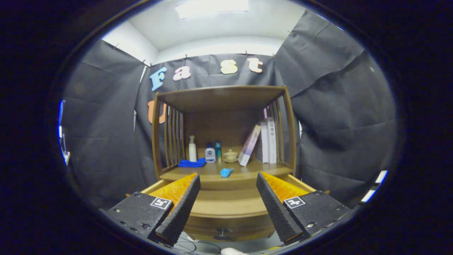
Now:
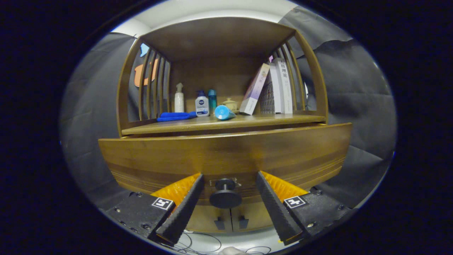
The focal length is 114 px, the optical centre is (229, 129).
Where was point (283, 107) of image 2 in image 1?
[269, 159]
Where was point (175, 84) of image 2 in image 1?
[188, 134]
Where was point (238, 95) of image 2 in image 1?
[237, 146]
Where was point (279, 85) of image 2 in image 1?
[267, 142]
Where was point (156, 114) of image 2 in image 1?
[177, 160]
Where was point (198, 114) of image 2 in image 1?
[207, 161]
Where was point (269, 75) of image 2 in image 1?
[260, 134]
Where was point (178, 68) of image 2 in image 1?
[190, 119]
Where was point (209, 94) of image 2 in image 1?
[215, 146]
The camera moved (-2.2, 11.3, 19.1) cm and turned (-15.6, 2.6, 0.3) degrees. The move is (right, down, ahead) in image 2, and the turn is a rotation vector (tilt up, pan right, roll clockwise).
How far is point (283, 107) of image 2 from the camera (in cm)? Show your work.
Same point in image 1: (269, 159)
Lens distortion: too large to triangulate
Depth by eye ≈ 38.6 cm
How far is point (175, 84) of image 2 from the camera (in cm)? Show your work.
Same point in image 1: (188, 134)
Lens distortion: too large to triangulate
Depth by eye ≈ 50.1 cm
